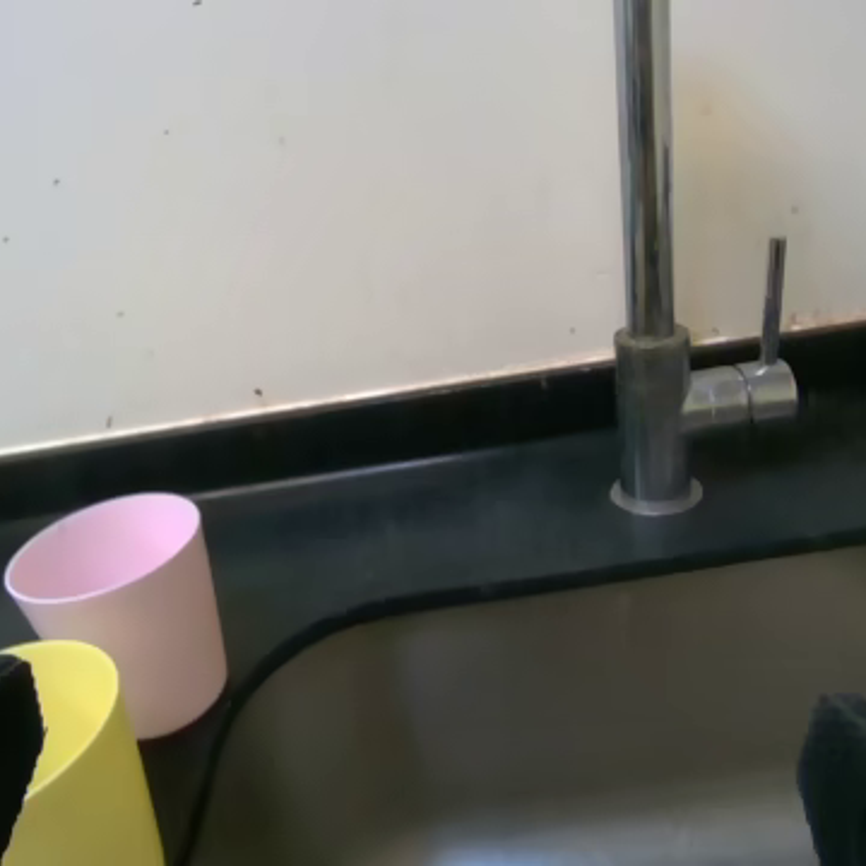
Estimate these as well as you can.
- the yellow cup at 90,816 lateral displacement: left 9.1 centimetres
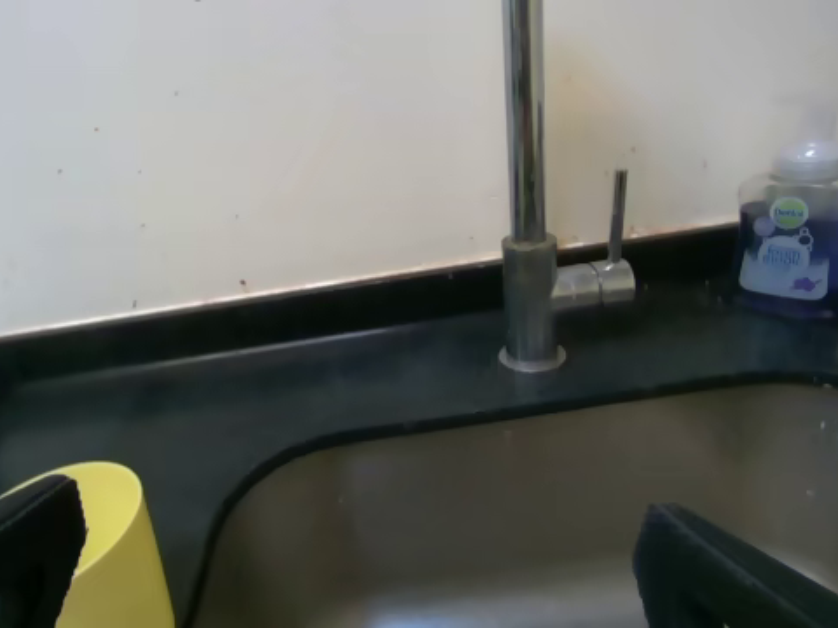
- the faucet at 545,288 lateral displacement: right 12.2 centimetres
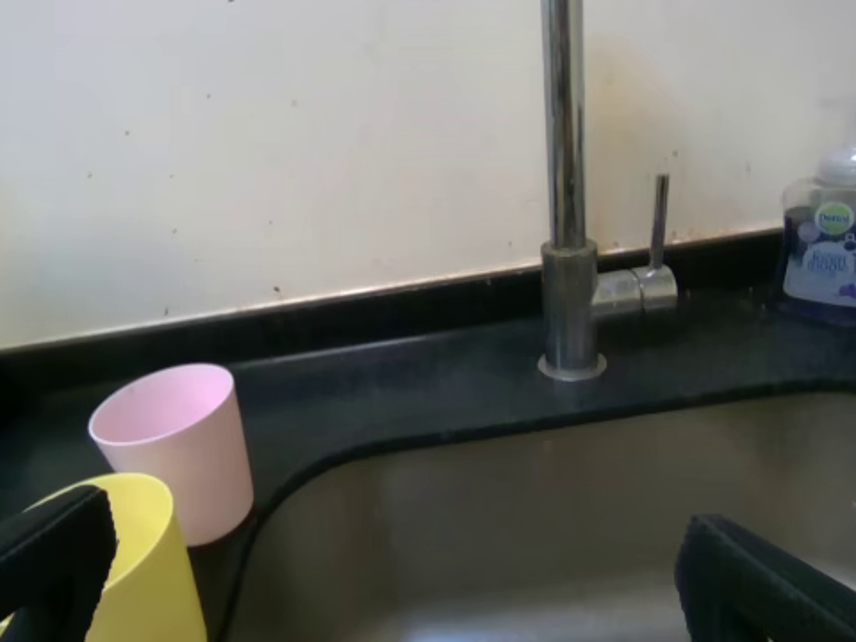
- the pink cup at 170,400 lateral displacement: left 13.8 centimetres
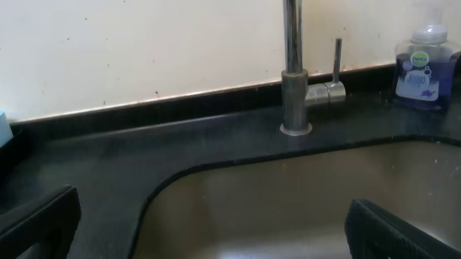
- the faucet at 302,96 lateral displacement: right 12.3 centimetres
